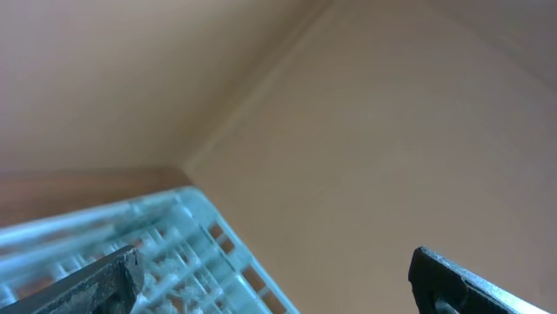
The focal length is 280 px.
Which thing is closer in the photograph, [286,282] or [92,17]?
[92,17]

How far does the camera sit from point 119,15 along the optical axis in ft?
1.099

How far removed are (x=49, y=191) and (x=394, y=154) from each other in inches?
22.65

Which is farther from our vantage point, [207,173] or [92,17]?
[207,173]

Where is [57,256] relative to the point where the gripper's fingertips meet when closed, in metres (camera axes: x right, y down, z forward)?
(-0.237, 0.074, 0.208)

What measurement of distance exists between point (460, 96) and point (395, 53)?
142 mm

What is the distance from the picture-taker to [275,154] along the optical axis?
60.3cm

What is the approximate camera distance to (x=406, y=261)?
0.529 m

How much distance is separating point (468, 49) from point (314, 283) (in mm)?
533

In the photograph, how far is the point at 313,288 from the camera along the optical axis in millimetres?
573

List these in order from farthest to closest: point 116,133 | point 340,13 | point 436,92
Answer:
point 340,13, point 436,92, point 116,133

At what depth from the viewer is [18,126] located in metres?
0.352

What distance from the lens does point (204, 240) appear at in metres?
0.495

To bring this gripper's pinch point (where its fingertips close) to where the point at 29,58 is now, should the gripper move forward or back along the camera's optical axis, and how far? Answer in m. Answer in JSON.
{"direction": "forward", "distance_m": 0.209}

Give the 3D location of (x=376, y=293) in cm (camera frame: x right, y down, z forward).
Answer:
(19.4, 26.5, 54.1)

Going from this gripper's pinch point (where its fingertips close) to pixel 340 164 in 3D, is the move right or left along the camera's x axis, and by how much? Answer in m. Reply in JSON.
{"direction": "right", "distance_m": 0.130}

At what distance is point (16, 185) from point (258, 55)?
0.450 meters

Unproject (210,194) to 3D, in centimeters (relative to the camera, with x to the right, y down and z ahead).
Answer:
(-15.0, 8.9, 64.6)

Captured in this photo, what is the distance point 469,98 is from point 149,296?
600 millimetres

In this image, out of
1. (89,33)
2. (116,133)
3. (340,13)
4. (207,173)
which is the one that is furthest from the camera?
(207,173)

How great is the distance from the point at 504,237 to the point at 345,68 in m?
0.419

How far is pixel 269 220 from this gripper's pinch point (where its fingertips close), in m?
0.518

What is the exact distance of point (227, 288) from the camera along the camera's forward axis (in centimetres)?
46.7

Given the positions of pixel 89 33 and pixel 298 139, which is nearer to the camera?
pixel 89 33

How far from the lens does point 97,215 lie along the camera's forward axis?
1.073 ft

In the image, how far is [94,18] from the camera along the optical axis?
31.8 cm

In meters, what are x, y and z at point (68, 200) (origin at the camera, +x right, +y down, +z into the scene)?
(-0.309, 0.066, 0.416)
